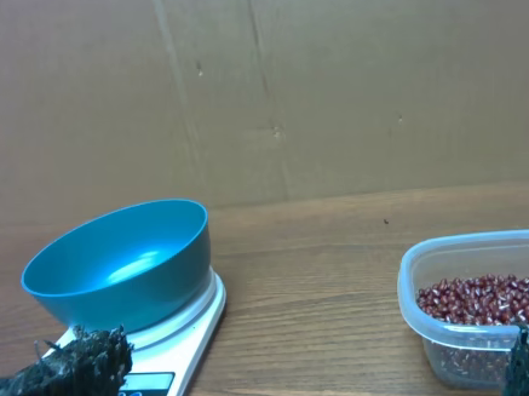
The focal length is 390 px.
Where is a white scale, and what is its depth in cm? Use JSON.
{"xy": [170, 343], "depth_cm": 34.7}
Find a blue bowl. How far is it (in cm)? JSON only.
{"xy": [115, 250], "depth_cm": 43.5}
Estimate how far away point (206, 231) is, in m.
0.372
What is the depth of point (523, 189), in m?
0.556
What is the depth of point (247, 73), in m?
0.582
